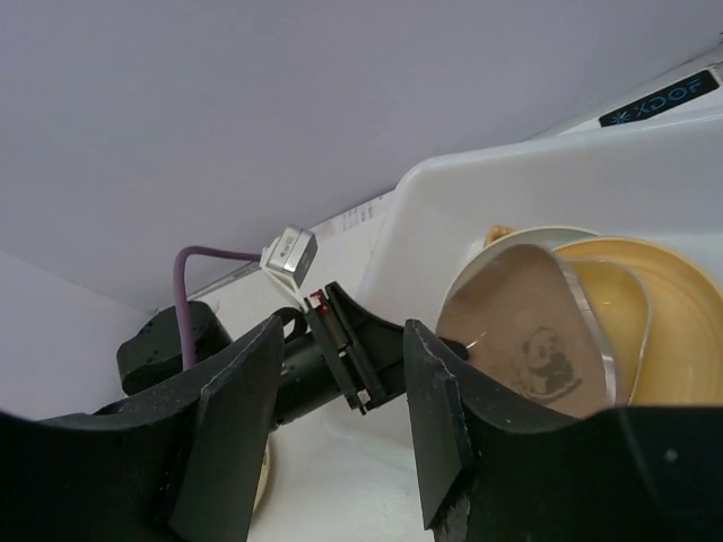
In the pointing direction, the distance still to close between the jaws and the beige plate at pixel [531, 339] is 8.5 centimeters.
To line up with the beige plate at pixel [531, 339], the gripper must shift right.
